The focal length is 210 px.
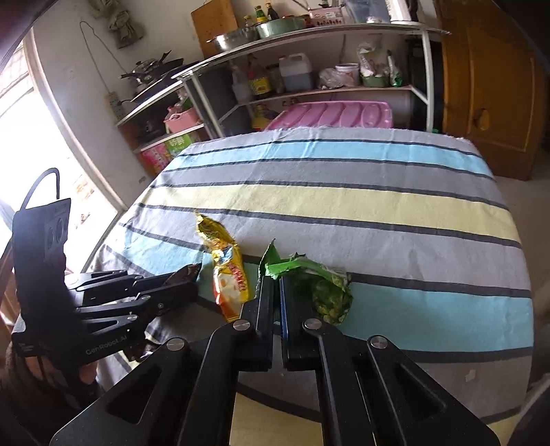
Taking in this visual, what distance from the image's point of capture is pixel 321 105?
34.99 inches

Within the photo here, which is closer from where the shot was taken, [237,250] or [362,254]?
[362,254]

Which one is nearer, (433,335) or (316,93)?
(433,335)

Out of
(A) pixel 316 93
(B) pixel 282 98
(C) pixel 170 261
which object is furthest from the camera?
(B) pixel 282 98

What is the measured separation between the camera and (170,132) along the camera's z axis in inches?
40.43

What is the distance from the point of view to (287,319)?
0.265 feet

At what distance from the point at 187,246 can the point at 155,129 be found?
4.165 feet

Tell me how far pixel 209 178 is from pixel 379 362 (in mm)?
310

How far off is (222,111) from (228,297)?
1.09 metres

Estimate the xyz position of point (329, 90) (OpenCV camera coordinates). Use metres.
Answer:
(0.280, -0.706, 0.865)

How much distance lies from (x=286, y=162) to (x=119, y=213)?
145.8 centimetres

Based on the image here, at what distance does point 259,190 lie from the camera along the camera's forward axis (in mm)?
245

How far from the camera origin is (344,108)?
0.80 metres

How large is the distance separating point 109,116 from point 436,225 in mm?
1618

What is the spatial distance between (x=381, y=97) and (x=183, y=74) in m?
0.98

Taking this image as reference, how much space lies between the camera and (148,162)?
4.180ft

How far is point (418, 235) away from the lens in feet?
0.48

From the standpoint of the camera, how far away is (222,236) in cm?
19.3

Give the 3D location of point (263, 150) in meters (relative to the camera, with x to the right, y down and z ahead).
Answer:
(-0.016, -0.125, 0.312)

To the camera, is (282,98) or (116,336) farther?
(282,98)

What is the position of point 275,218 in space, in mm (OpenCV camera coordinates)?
(2, -12, 208)

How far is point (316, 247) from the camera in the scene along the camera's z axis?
17.2 cm

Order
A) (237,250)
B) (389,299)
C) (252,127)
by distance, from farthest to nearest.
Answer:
(252,127)
(237,250)
(389,299)
